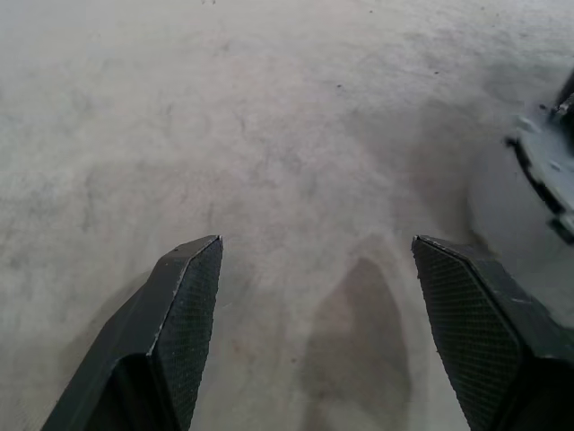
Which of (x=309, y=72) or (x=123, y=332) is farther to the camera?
(x=309, y=72)

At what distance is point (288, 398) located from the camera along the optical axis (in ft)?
0.292

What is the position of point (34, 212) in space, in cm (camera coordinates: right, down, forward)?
(-8.3, -0.1, 11.3)

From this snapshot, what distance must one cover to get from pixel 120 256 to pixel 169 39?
13.4cm

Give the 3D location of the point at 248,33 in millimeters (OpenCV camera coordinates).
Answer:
(-24, -103, 199)

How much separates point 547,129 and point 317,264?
3.08 inches

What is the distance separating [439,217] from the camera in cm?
13.1

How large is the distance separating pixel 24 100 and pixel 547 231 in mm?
193

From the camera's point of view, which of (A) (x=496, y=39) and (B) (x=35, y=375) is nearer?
(B) (x=35, y=375)

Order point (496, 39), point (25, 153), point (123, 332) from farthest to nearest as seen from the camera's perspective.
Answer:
1. point (496, 39)
2. point (25, 153)
3. point (123, 332)

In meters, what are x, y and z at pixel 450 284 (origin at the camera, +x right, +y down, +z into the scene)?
(0.039, 0.017, 0.086)

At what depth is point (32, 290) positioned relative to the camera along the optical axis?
98mm

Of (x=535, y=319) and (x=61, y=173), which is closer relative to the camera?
(x=535, y=319)

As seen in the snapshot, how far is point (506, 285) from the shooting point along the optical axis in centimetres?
6.9

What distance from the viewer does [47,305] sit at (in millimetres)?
95

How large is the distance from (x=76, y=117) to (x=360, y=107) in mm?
123

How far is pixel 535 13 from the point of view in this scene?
274mm

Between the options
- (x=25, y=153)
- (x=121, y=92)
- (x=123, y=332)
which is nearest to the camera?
(x=123, y=332)

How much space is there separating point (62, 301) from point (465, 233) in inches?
5.16

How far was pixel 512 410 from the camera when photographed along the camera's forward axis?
0.061 meters

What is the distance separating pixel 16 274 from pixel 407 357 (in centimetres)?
11.4

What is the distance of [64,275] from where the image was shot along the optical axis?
10.1cm

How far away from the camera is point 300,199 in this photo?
129 millimetres
